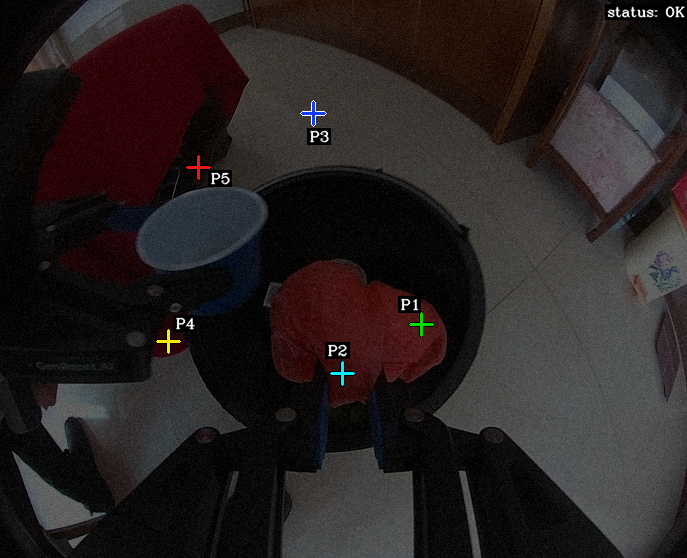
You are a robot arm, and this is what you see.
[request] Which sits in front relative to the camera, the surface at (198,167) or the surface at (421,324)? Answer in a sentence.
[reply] I'd say the surface at (421,324).
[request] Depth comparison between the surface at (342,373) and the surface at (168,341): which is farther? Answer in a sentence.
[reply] It's the surface at (168,341).
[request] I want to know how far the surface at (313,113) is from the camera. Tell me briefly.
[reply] Close to 25 inches.
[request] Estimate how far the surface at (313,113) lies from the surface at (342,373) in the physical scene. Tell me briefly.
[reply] Around 31 inches, point to point.
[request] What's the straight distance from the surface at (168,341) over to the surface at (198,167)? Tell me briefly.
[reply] 15 inches
